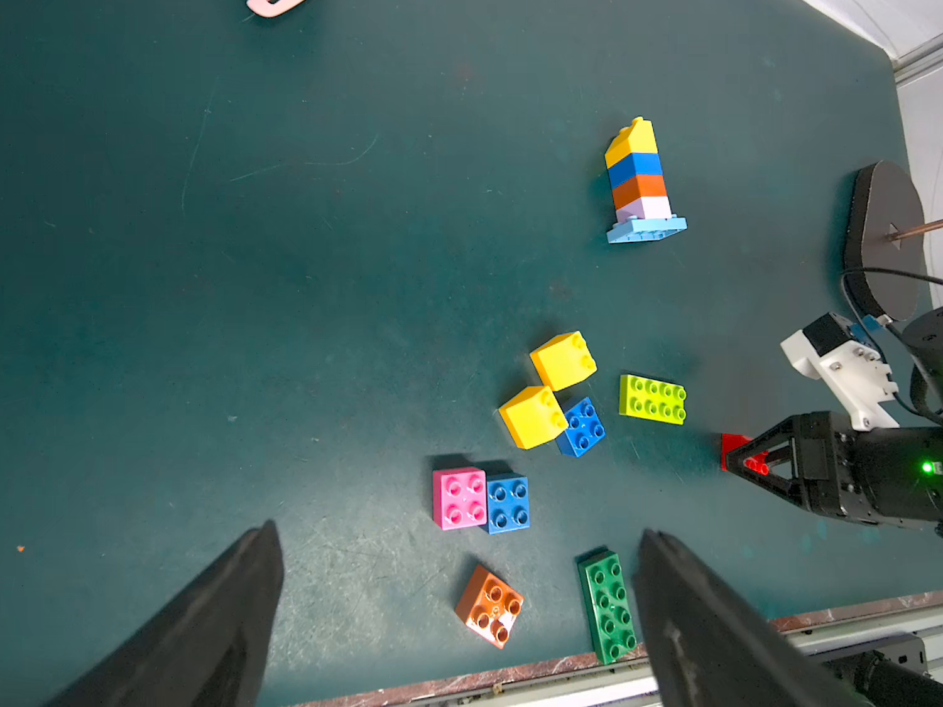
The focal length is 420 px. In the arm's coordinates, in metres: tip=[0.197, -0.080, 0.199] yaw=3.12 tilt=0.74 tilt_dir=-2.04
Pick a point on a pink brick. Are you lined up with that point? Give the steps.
Pink brick: at (460, 485)
Going straight down, the gripper lands at: (350, 460)
Offset right in the picture ≈ 0.067 m
Offset up in the picture ≈ -0.016 m
Picture right, in the arm's axes = (cos(yaw), sin(yaw)) = (cos(3.12), sin(3.12)) = (-1.000, 0.022)
Picture up, in the arm's axes = (-sin(yaw), cos(yaw)) = (-0.022, -1.000)
Move = offset right × picture right + offset up × picture up = 0.067 × (-1.000, 0.022) + (-0.016) × (-0.022, -1.000) = (-0.067, 0.017) m
Goal = tip + move = (0.197, -0.080) + (-0.067, 0.017) = (0.130, -0.063) m
Distance to move = √((-0.067)² + 0.017²) = 0.069 m
Lined up (within 0.02 m)? 0.069 ≥ 0.02, so no
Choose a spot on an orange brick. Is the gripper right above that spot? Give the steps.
Orange brick: at (489, 606)
Going straight down, the gripper lands at: (350, 460)
Offset right in the picture ≈ 0.089 m
Offset up in the picture ≈ -0.086 m
Picture right, in the arm's axes = (cos(yaw), sin(yaw)) = (cos(3.12), sin(3.12)) = (-1.000, 0.022)
Picture up, in the arm's axes = (-sin(yaw), cos(yaw)) = (-0.022, -1.000)
Move = offset right × picture right + offset up × picture up = 0.089 × (-1.000, 0.022) + (-0.086) × (-0.022, -1.000) = (-0.087, 0.088) m
Goal = tip + move = (0.197, -0.080) + (-0.087, 0.088) = (0.110, 0.008) m
Distance to move = √((-0.087)² + 0.088²) = 0.124 m
Lined up (within 0.02 m)? 0.124 ≥ 0.02, so no
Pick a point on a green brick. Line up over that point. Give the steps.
Green brick: at (602, 582)
Going straight down, the gripper lands at: (350, 460)
Offset right in the picture ≈ 0.182 m
Offset up in the picture ≈ -0.087 m
Picture right, in the arm's axes = (cos(yaw), sin(yaw)) = (cos(3.12), sin(3.12)) = (-1.000, 0.022)
Picture up, in the arm's axes = (-sin(yaw), cos(yaw)) = (-0.022, -1.000)
Move = offset right × picture right + offset up × picture up = 0.182 × (-1.000, 0.022) + (-0.087) × (-0.022, -1.000) = (-0.180, 0.091) m
Goal = tip + move = (0.197, -0.080) + (-0.180, 0.091) = (0.017, 0.011) m
Distance to move = √((-0.180)² + 0.091²) = 0.202 m
Lined up before moving (within 0.02 m)? 0.202 ≥ 0.02, so no
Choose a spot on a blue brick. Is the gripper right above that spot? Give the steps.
Blue brick: at (582, 436)
Going straight down, the gripper lands at: (350, 460)
Offset right in the picture ≈ 0.163 m
Offset up in the picture ≈ 0.012 m
Picture right, in the arm's axes = (cos(yaw), sin(yaw)) = (cos(3.12), sin(3.12)) = (-1.000, 0.022)
Picture up, in the arm's axes = (-sin(yaw), cos(yaw)) = (-0.022, -1.000)
Move = offset right × picture right + offset up × picture up = 0.163 × (-1.000, 0.022) + 0.012 × (-0.022, -1.000) = (-0.163, -0.008) m
Goal = tip + move = (0.197, -0.080) + (-0.163, -0.008) = (0.034, -0.088) m
Distance to move = √((-0.163)² + (-0.008)²) = 0.163 m
Lined up (within 0.02 m)? 0.163 ≥ 0.02, so no
